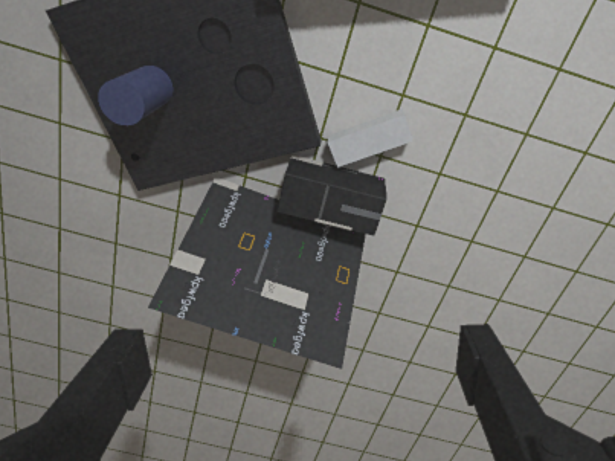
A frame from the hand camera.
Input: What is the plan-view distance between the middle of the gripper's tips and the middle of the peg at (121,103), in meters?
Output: 0.120 meters.
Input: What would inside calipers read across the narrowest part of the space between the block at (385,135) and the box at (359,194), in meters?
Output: 0.005 meters.
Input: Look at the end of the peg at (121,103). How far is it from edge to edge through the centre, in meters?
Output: 0.025 meters.
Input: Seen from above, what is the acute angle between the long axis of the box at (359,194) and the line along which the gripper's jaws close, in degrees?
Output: 15°.
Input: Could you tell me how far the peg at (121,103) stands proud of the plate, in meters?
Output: 0.043 meters.
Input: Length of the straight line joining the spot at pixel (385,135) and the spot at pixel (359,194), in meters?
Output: 0.042 meters.
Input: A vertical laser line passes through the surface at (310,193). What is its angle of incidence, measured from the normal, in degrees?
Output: 0°.
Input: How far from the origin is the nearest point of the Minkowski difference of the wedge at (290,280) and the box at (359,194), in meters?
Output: 0.009 meters.
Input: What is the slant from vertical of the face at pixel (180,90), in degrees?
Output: 88°.
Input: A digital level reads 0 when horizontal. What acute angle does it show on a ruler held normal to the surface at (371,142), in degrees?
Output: 90°.
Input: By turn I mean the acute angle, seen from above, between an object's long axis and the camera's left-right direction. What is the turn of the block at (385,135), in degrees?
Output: 23°.
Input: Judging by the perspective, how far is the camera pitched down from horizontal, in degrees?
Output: 60°.
